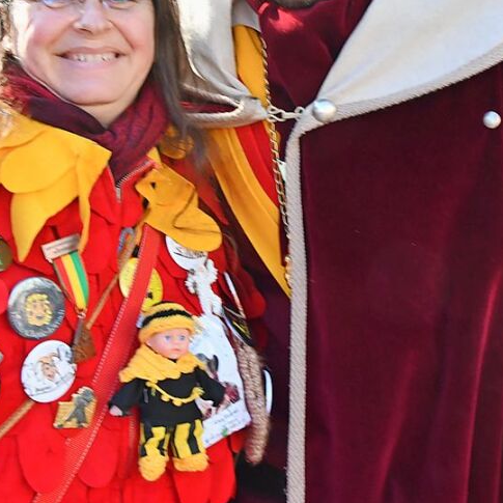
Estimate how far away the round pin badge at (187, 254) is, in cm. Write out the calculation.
Edge pixels: (165, 241), (212, 261)
True size ≈ 9.1 cm
Size in pixels = √((212 - 165)² + (261 - 241)²) = 51 px
Focal length ≈ 950 px
Depth = focal length × true size / size in pixels = 950 × 9.1 / 51 = 169.5 cm
